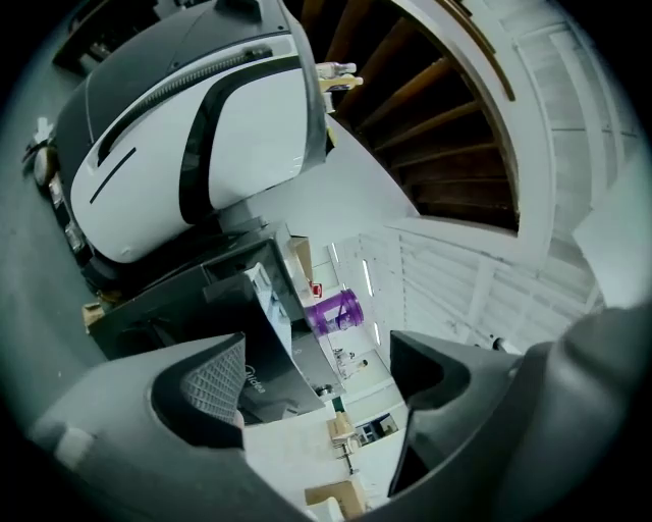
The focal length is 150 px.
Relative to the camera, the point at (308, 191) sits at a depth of 1.527 m.
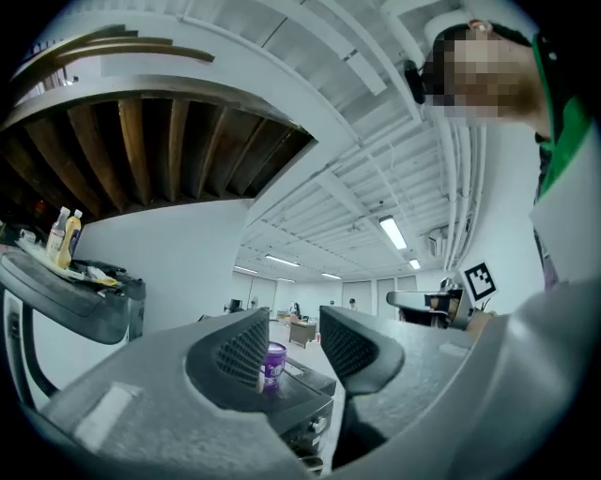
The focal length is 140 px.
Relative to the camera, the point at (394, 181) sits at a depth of 1.565 m.
